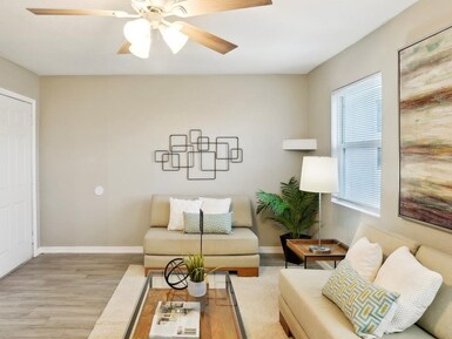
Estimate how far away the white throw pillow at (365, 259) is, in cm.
227.9
